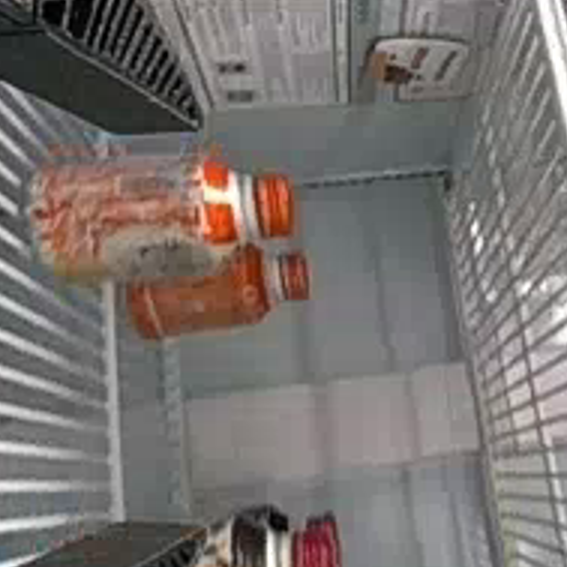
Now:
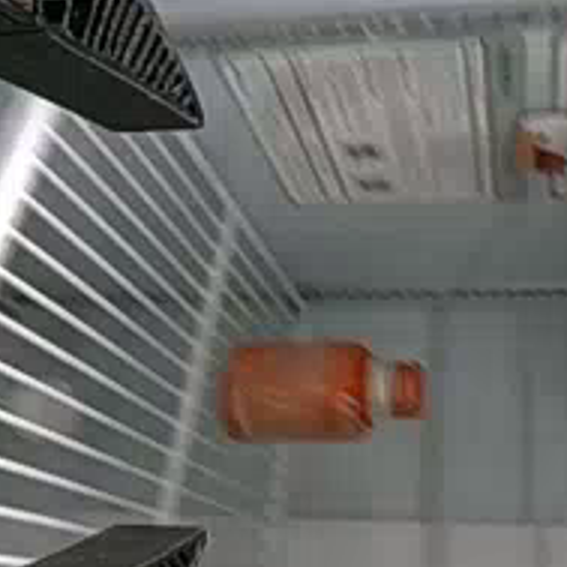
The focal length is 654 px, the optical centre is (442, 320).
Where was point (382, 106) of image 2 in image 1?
[254, 30]
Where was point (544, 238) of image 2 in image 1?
[388, 134]
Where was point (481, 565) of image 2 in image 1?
[362, 408]
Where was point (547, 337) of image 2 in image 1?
[390, 216]
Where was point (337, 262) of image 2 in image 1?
hidden
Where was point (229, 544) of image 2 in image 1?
[143, 429]
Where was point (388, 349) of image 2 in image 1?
hidden
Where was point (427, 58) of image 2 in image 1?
out of view
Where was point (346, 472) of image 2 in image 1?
[231, 353]
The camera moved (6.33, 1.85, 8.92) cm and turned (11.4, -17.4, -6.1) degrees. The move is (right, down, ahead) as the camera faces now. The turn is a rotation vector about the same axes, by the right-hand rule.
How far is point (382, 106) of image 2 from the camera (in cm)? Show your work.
In image 1: (254, 30)
Lens distortion: small
Without the rotation = (254, 30) rotated by (-11.4, 17.4, 6.1) degrees = (485, 176)
Disparity in x = 485 − 382 = 103 px
Pixels from centre = 485 − 442 = 43 px
Depth = (focal length × move right − pixels from centre × move ahead) / disparity = (654 × 6.33 − 43 × 8.92) / 103 = (4139.82 − 383.56) / 103 = 3756.26 / 103 = 36.5 cm
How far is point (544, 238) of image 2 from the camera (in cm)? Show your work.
In image 1: (388, 134)
Lens distortion: small
Without the rotation = (388, 134) rotated by (-11.4, 17.4, 6.1) degrees = (601, 273)
Disparity in x = 601 − 544 = 57 px
Pixels from centre = 601 − 442 = 159 px
Depth = (focal length × move right − pixels from centre × move ahead) / disparity = (654 × 6.33 − 159 × 8.92) / 57 = (4139.82 − 1418.28) / 57 = 2721.54 / 57 = 47.7 cm
